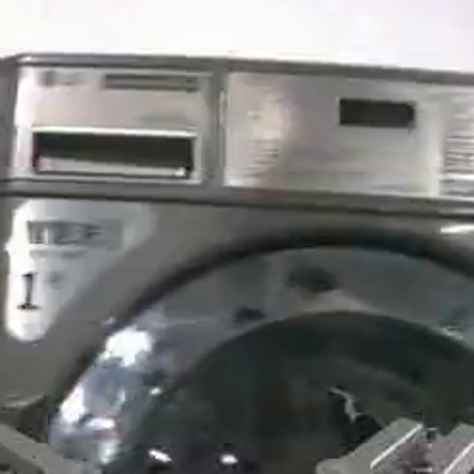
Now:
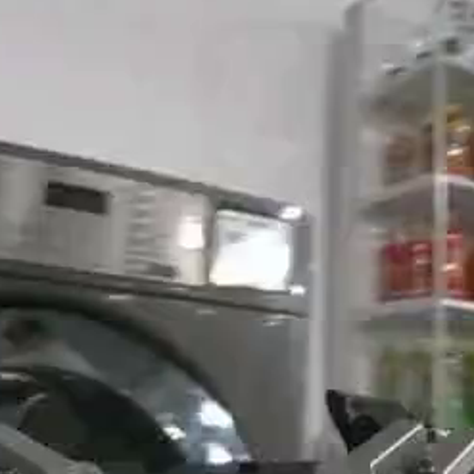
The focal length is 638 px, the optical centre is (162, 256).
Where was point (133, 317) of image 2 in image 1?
[454, 248]
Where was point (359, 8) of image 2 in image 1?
out of view
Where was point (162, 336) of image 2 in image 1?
out of view
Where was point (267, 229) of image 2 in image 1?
out of view
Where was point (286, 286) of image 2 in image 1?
out of view
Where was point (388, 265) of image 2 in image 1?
out of view
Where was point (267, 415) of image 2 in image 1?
out of view
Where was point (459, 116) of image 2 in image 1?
out of view
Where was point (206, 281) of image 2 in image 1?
out of view
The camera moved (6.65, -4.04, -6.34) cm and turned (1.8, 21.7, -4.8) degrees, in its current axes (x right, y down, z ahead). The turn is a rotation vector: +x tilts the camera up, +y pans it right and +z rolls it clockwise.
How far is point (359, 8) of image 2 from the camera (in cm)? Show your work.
In image 1: out of view, so can't triangulate
Depth: about 192.7 cm
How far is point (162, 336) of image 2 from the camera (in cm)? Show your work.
In image 1: out of view, so can't triangulate
Depth: about 69.1 cm
